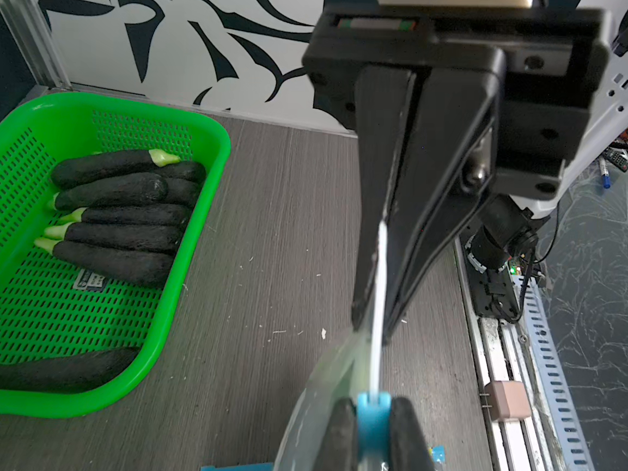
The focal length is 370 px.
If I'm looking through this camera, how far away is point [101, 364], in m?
roughly 0.411 m

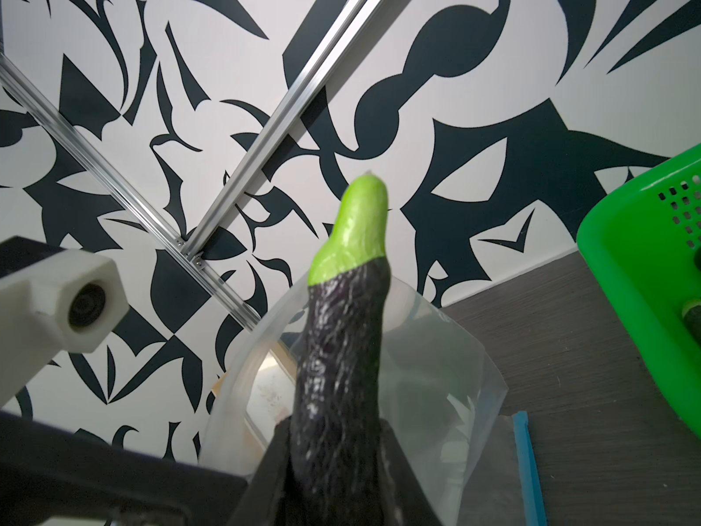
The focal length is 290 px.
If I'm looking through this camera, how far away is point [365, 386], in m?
roughly 0.066 m

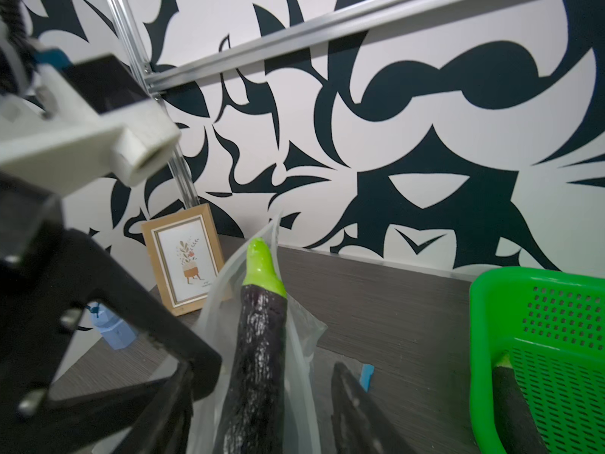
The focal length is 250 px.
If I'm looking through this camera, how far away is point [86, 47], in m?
roughly 0.456 m

